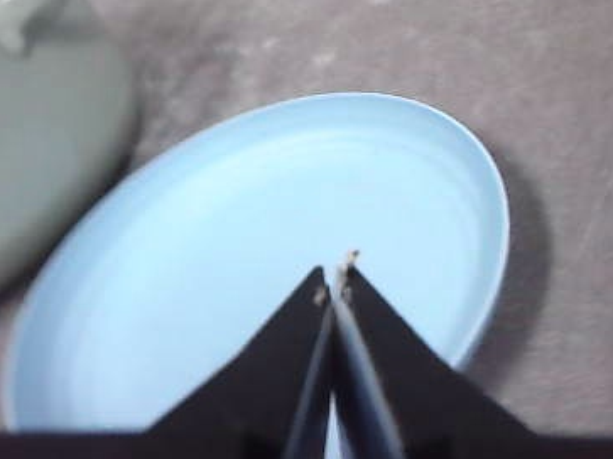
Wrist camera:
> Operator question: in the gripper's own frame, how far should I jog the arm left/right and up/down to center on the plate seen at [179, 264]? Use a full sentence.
To center the plate seen at [179, 264] on the tool axis, the gripper moves 6.7 cm to the left and 9.9 cm down.
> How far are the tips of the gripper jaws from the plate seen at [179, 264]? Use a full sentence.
The Euclidean distance from the gripper fingertips to the plate is 21.2 cm.
